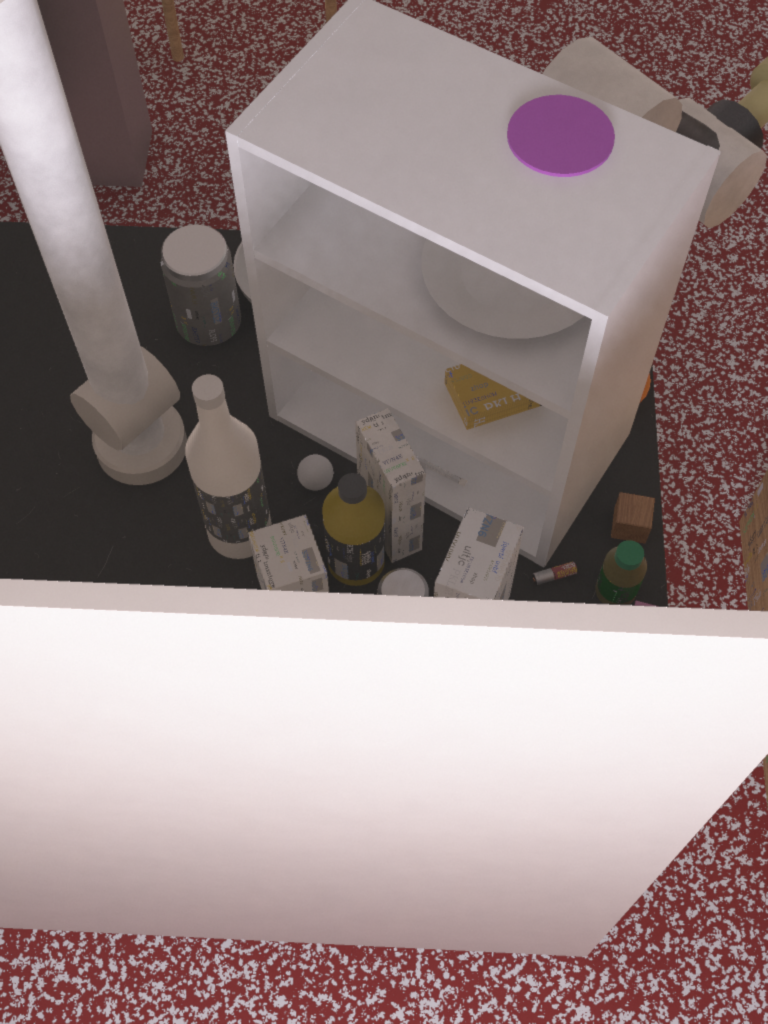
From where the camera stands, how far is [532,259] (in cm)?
105.7

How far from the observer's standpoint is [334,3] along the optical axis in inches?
116.19

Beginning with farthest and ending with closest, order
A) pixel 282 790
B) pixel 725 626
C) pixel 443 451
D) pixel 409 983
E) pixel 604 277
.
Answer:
pixel 409 983, pixel 443 451, pixel 282 790, pixel 604 277, pixel 725 626

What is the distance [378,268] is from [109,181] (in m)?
1.70

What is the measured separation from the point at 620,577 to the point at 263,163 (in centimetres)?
57.7

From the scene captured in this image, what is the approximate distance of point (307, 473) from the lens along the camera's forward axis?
146.6cm

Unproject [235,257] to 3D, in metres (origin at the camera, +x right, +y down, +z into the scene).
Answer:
(-0.191, -0.327, 1.600)

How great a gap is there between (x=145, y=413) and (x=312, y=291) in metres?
0.24

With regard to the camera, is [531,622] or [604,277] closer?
[531,622]

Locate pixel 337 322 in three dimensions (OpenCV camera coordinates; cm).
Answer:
(-5.3, -21.4, 141.0)

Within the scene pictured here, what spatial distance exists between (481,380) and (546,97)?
31.2 cm

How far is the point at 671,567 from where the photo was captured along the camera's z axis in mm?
2331

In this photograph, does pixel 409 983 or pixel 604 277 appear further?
pixel 409 983

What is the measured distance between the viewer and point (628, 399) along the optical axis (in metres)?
1.38

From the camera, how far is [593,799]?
3.925ft

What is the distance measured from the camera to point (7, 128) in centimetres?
102.5

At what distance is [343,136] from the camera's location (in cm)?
112.5
